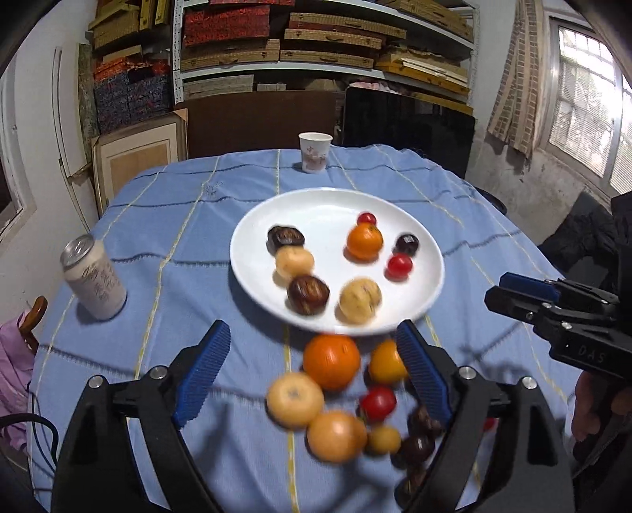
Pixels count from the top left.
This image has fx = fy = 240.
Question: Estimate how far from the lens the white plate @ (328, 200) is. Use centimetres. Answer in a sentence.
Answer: It's 37.2 centimeters away.

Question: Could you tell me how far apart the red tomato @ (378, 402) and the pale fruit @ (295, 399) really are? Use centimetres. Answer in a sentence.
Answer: I get 6.4 centimeters.

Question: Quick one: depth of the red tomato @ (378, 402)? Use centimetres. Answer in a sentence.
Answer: I'd say 15.8 centimeters.

